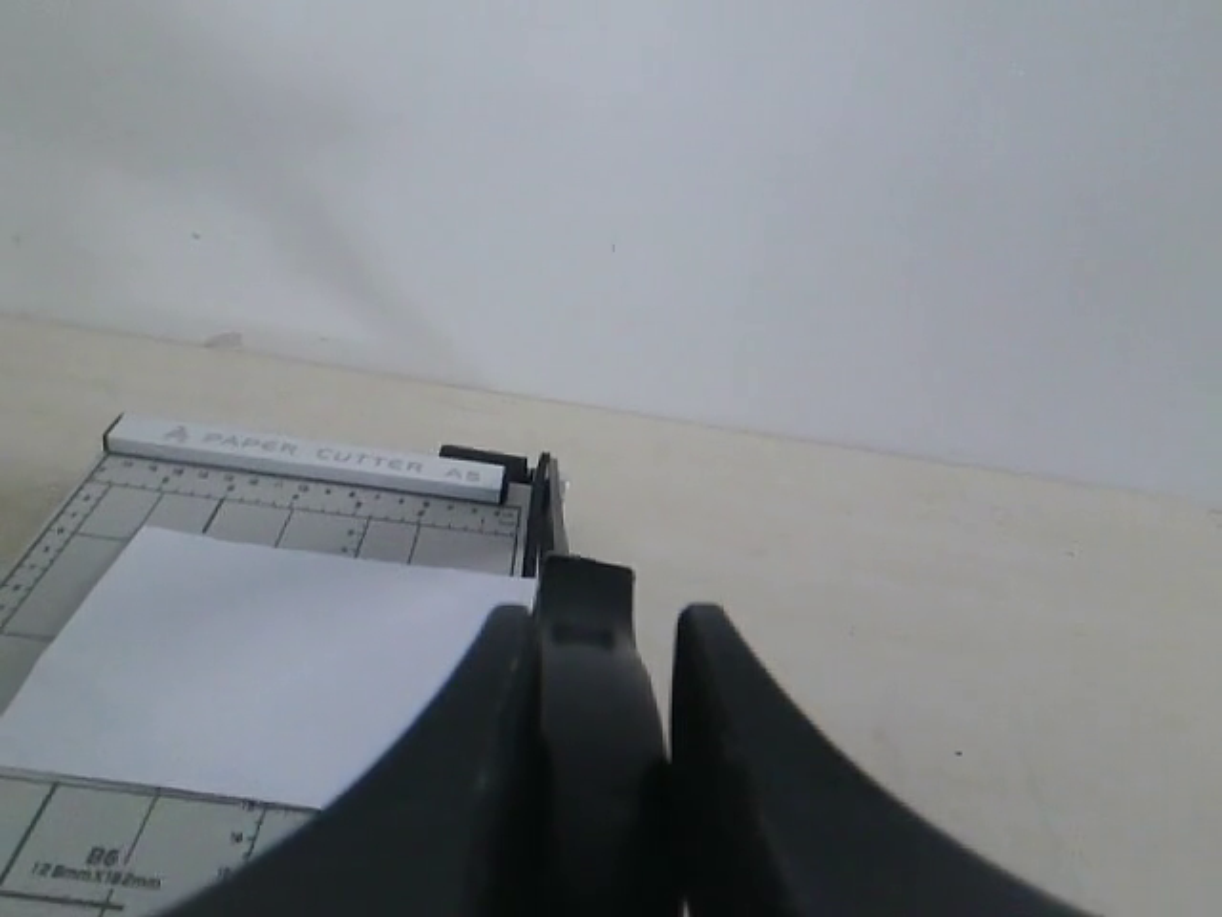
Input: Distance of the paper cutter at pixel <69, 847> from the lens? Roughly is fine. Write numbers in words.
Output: twenty-five centimetres
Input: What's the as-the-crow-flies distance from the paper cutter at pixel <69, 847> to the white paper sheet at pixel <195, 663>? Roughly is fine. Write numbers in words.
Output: seven centimetres
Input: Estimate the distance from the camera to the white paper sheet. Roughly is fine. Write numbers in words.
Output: thirty-one centimetres
